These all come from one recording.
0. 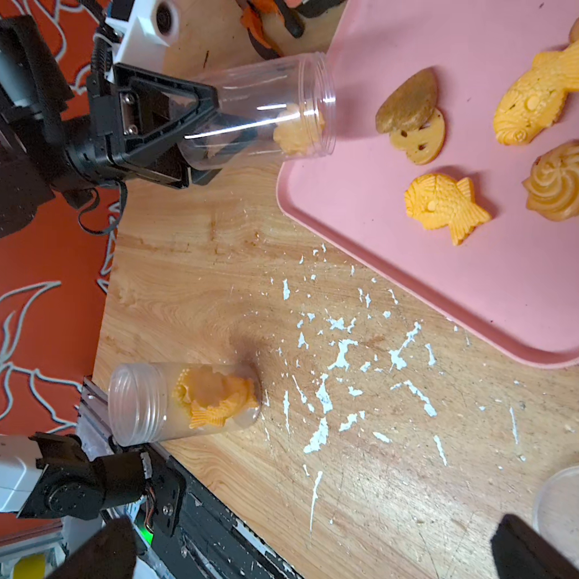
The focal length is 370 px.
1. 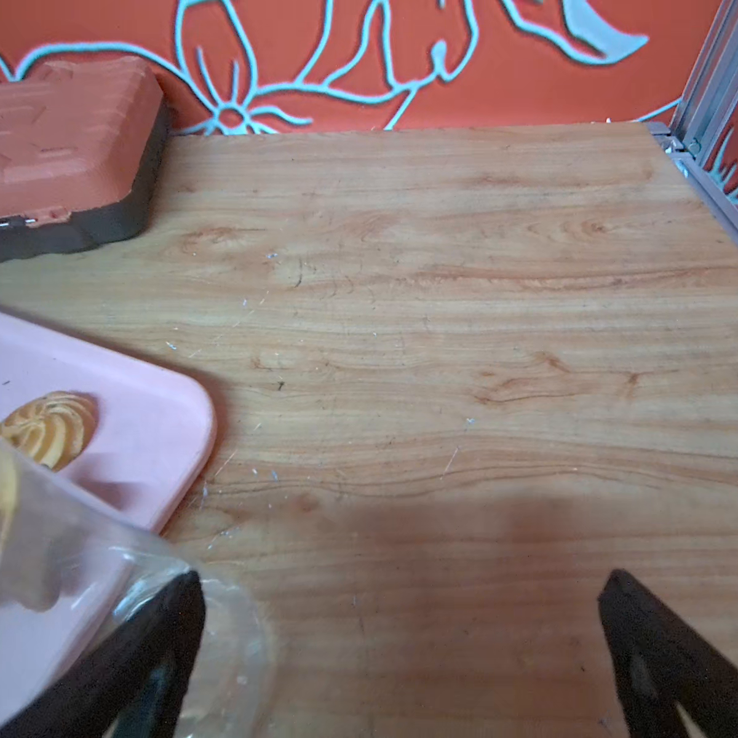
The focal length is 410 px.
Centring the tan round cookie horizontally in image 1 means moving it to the right.
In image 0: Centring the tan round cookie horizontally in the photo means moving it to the left.
